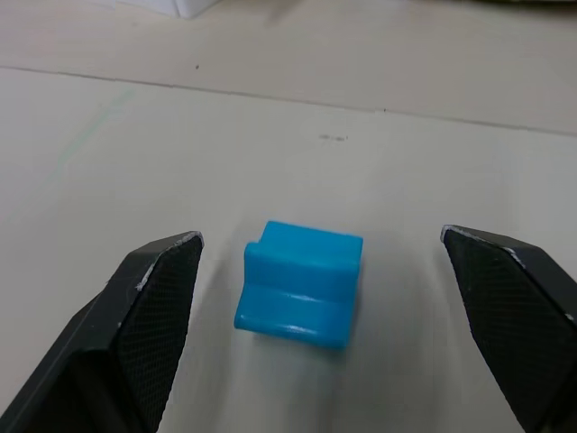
Operator: Say which is nearer to the lens: the surface at [135, 317] or the surface at [249, 416].
Robot: The surface at [135, 317]
Operator: Range to the surface at [502, 274]?
Robot: 2.8 inches
Operator: Along the viewing direction, how far away is the surface at [342, 400]?
Robot: 3.6 inches
